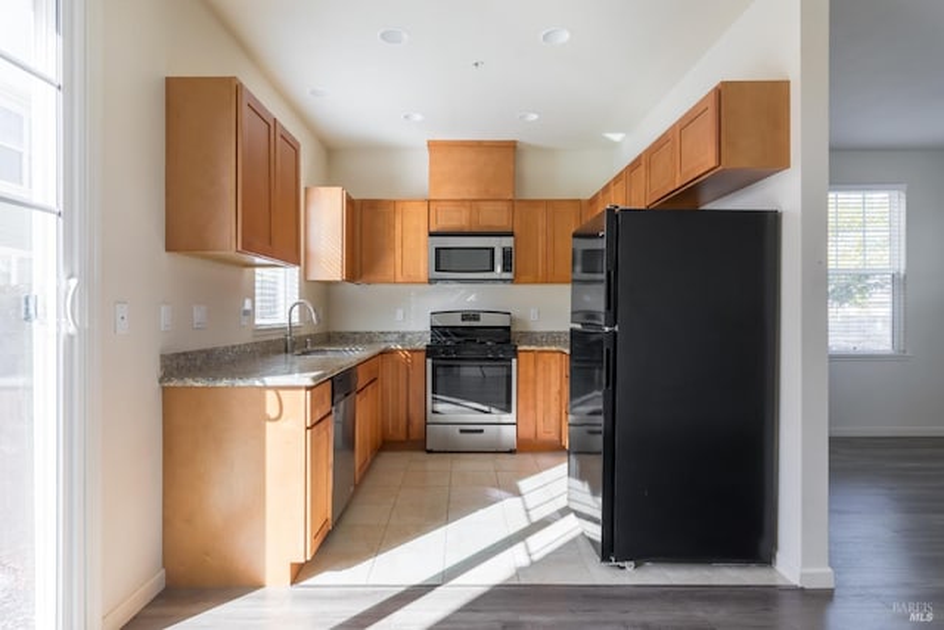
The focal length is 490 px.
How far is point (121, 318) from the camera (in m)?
1.853
